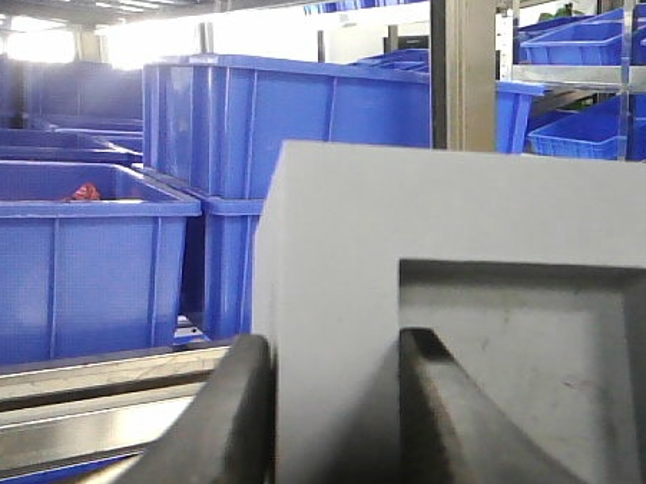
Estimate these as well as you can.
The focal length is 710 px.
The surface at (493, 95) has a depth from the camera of 81.9 cm.
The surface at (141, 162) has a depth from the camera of 113.8 cm.
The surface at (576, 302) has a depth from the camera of 12.6 cm.
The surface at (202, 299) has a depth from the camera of 84.0 cm.
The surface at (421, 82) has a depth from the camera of 85.8 cm.
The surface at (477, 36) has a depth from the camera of 74.5 cm.
